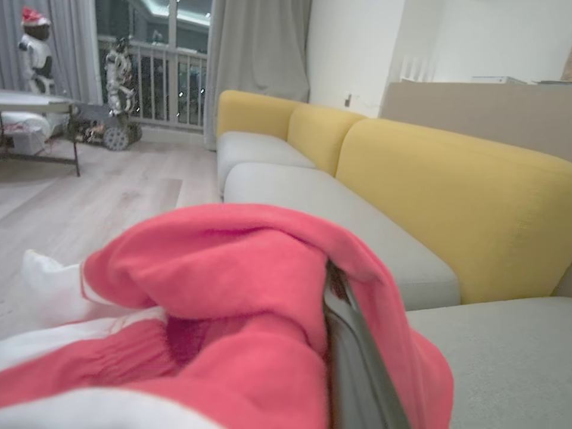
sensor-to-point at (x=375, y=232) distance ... 89 centimetres
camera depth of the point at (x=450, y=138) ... 95 centimetres
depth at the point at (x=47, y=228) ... 138 centimetres
